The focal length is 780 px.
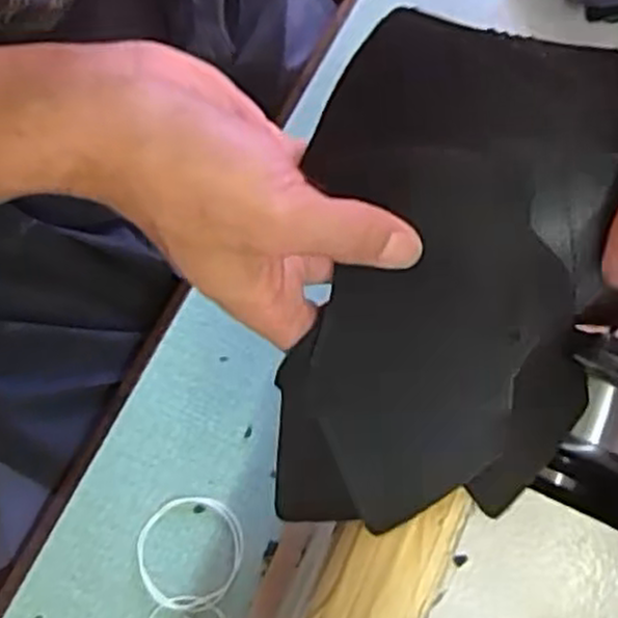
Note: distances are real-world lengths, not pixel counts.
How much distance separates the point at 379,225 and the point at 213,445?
0.211 metres

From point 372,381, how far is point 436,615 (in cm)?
8.9

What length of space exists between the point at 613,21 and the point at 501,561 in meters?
0.371

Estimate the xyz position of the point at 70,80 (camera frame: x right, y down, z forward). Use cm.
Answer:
(-7.4, -7.1, 24.5)

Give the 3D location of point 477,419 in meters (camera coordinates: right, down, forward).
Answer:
(0.063, 0.041, 0.285)

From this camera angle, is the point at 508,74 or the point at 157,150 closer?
the point at 157,150

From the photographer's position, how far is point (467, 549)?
288 millimetres

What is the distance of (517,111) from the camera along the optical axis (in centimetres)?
28.6

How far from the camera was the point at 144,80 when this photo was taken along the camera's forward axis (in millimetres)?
251

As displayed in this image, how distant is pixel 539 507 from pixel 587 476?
3.2cm

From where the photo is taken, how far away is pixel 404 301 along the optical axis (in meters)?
0.291

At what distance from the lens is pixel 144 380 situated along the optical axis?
44.6cm

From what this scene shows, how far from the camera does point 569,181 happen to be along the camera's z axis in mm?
287

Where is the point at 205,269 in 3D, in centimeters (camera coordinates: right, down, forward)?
(-3.5, -1.3, 26.1)

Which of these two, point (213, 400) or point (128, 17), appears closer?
point (128, 17)

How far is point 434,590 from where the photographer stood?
0.933 ft

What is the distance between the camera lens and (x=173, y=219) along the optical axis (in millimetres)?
249

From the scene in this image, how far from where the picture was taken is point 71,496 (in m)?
0.434

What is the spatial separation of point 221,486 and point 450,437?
0.187m

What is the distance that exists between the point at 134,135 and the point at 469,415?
15.3 cm

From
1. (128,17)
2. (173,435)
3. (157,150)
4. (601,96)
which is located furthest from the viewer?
(173,435)

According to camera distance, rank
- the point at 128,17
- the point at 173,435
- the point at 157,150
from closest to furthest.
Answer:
1. the point at 157,150
2. the point at 128,17
3. the point at 173,435

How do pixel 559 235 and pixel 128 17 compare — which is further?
pixel 128 17
